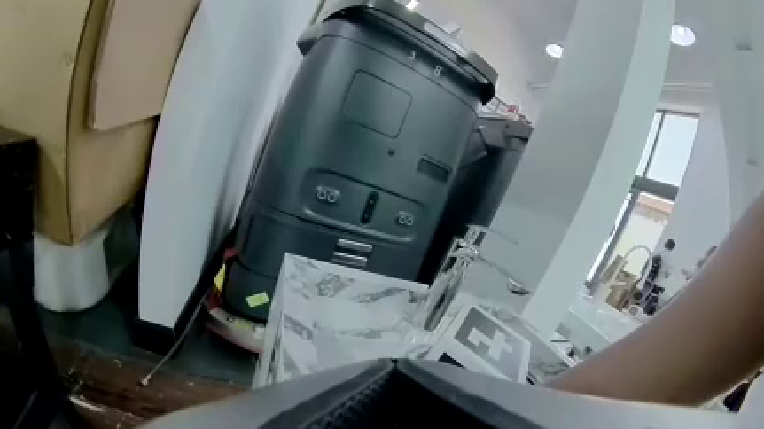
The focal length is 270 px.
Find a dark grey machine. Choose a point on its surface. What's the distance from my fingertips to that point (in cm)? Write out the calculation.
Where the fingertips would meet: at (409, 351), depth: about 11.0 cm
Dark grey machine: at (378, 116), depth: about 61.8 cm
Forward = object depth - fingertip depth = 61.8 - 11.0 = 50.8 cm
Right of the fingertips: about -3.9 cm
Down from the fingertips: about -32.5 cm
Total distance = sqrt(forward^2 + right^2 + down^2) = sqrt(50.8^2 + (-3.9)^2 + (-32.5)^2) = 60.4 cm
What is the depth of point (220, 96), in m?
0.484
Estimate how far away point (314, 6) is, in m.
1.166
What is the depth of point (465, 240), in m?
0.369
